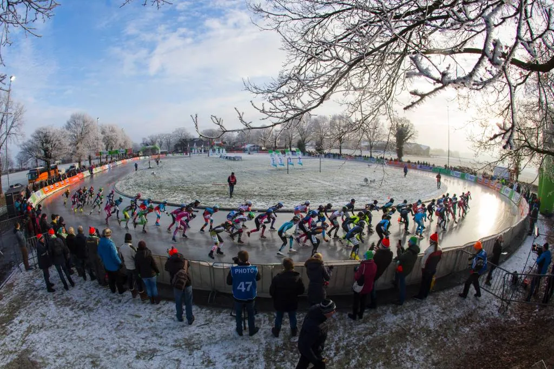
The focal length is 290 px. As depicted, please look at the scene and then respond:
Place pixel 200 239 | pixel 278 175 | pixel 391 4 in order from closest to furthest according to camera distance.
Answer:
1. pixel 391 4
2. pixel 200 239
3. pixel 278 175

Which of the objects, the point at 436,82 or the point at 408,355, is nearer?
the point at 436,82

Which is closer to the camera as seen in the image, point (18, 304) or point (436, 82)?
point (436, 82)

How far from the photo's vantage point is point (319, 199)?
1894cm

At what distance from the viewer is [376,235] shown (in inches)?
482

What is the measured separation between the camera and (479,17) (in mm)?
3492

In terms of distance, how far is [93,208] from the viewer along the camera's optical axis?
57.1 feet

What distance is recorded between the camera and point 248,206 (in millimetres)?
11789

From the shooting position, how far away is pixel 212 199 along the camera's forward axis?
18922 mm

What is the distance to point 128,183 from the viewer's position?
90.0ft

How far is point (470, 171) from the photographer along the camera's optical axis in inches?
337

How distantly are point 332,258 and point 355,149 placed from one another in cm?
526

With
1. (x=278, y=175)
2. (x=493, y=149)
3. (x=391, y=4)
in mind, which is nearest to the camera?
(x=391, y=4)

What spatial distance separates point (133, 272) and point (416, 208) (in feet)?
39.1

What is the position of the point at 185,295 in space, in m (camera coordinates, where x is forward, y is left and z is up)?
(5.56, 1.77, -2.14)

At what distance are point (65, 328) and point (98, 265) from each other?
1.71m

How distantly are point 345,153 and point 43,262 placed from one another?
70.8m

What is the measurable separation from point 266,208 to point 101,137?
7043cm

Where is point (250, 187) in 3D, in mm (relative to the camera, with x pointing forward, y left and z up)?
(23688, 2152, -244)

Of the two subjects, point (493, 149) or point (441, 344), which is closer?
point (441, 344)

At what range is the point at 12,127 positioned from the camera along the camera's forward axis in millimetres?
25812

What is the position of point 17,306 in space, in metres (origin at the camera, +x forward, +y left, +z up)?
(6.52, 5.85, -2.75)

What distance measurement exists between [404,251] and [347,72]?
4128 mm
